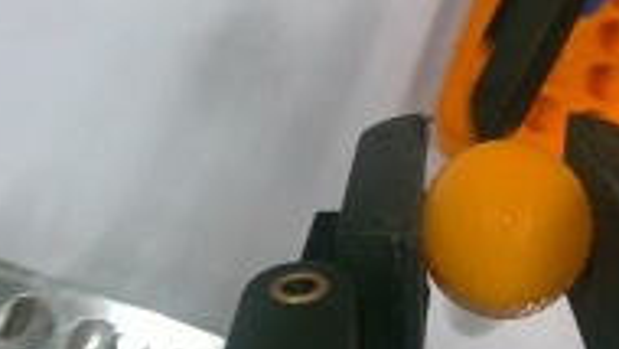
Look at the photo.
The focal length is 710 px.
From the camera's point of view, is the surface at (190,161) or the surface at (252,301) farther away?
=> the surface at (190,161)
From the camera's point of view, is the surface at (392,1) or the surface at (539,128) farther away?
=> the surface at (392,1)
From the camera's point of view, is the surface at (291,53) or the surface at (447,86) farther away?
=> the surface at (291,53)
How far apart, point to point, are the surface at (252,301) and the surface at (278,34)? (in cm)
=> 29.4 cm
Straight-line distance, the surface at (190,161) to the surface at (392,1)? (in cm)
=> 12.6 cm
